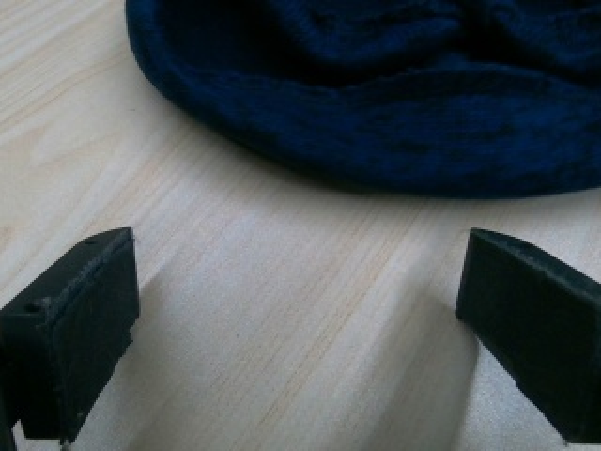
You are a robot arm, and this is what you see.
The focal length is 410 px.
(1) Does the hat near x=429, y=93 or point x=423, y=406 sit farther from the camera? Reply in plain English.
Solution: It's the hat near x=429, y=93.
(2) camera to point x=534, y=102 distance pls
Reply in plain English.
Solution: Point x=534, y=102 sits about 12.6 centimetres away.
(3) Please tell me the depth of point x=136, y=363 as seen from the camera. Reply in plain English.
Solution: 9.6 centimetres, roughly.
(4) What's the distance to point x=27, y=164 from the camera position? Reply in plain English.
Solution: Close to 11.9 centimetres.
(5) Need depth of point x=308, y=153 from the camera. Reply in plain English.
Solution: It's roughly 11.0 centimetres from the lens.
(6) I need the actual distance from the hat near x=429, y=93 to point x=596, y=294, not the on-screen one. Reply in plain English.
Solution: Best guess: 7.6 centimetres.
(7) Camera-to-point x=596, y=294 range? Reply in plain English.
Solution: 6.7 centimetres from the camera.
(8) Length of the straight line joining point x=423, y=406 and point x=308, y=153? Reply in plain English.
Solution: Roughly 6.8 centimetres in a straight line.
